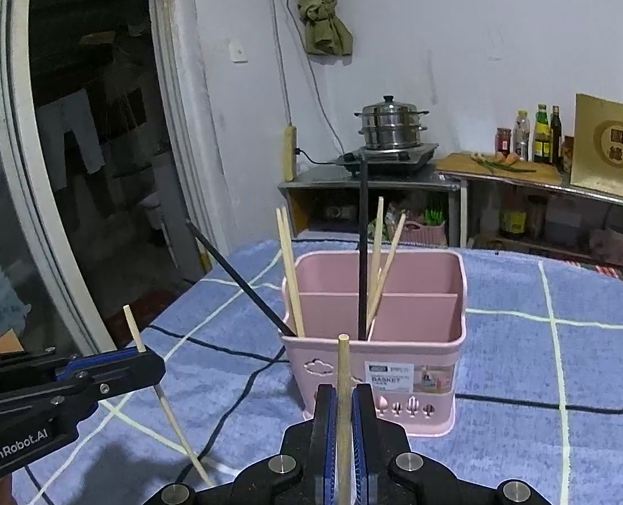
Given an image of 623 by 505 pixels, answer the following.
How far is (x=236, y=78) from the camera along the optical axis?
1191mm

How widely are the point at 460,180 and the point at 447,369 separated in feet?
3.318

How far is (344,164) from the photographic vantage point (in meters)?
1.299

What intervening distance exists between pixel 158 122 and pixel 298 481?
3.080 metres

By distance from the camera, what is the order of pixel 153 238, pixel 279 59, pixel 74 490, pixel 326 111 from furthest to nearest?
pixel 153 238, pixel 326 111, pixel 279 59, pixel 74 490

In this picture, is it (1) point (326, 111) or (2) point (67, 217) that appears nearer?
(1) point (326, 111)

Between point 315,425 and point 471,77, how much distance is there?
1.607 meters

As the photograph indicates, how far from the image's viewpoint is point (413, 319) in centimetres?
27.5

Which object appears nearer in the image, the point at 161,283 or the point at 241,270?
the point at 241,270

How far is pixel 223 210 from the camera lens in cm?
129.3

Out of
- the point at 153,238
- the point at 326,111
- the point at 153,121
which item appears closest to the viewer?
the point at 326,111

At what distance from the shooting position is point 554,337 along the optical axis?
0.337 m

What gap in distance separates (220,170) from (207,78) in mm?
360

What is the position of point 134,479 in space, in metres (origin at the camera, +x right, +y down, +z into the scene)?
(-0.187, 0.218, 0.259)

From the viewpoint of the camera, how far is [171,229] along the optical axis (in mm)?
2014

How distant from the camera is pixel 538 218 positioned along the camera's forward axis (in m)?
1.221

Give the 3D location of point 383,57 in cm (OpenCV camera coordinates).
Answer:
(31.9, -95.7, 145.0)

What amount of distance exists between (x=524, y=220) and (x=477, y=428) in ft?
4.191

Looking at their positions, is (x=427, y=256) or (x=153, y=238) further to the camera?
(x=153, y=238)

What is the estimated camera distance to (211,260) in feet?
4.680

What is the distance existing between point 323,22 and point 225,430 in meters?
1.714

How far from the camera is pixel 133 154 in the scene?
2.894 metres

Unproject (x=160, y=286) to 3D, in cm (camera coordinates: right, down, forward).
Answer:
(-110.7, 21.8, 235.5)
